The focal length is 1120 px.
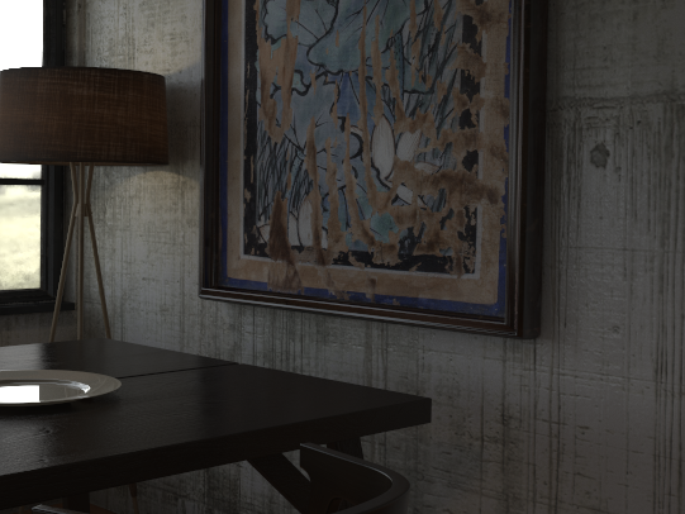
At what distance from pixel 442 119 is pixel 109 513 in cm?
272

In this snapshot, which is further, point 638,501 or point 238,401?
point 638,501

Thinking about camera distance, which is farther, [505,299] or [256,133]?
[256,133]

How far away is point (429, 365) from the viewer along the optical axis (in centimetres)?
404

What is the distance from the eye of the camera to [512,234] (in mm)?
3615

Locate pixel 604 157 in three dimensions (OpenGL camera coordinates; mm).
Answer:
(814, 310, -3527)

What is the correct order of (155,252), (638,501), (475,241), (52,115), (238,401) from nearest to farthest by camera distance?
(238,401)
(638,501)
(475,241)
(52,115)
(155,252)

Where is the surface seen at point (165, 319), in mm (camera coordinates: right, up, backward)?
(-811, -286, -5112)

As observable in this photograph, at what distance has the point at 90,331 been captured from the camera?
218 inches

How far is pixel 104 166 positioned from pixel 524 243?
8.35ft

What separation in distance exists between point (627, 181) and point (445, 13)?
89 cm

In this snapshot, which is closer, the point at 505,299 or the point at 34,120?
the point at 505,299

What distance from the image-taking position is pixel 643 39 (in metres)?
3.42

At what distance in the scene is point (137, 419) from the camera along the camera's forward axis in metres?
2.75

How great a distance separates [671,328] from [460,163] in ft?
2.96

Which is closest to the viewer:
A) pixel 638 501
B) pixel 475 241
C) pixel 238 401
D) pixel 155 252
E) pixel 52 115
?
pixel 238 401

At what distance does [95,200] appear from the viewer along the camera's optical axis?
18.0 ft

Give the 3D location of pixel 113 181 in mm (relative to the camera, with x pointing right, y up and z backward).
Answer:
(-1107, 364, -5367)

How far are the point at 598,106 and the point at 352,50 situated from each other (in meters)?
1.04

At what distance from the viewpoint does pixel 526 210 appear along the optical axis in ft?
11.8

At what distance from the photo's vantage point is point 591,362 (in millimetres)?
3582

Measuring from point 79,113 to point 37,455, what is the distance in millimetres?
2360

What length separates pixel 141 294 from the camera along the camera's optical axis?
5.24 m
